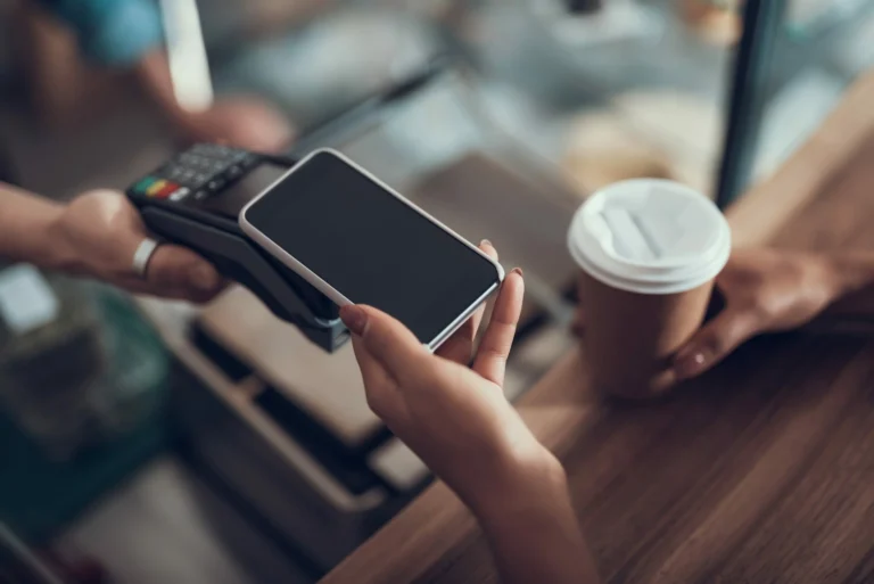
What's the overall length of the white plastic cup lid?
Roughly 9 centimeters.
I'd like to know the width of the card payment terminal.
Somewhere near 7 centimeters.
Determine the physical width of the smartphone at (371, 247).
About 6 centimeters.
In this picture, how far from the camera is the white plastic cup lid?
Looks like 75 centimeters.
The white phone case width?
7 centimeters, roughly.
